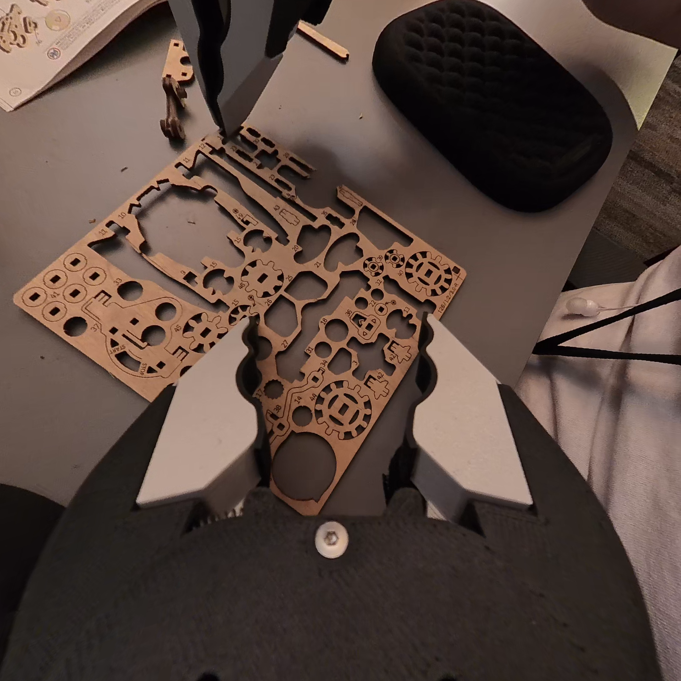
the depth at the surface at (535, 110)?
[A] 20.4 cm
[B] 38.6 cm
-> A
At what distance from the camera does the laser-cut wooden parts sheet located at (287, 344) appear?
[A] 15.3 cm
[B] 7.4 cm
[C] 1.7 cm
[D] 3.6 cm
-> A
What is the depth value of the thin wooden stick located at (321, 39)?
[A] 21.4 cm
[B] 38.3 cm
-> A
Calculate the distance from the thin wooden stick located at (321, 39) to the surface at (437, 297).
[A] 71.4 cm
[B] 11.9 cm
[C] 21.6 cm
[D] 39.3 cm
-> C
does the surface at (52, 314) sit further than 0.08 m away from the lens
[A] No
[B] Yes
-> B
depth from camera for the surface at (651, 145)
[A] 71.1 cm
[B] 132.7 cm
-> B
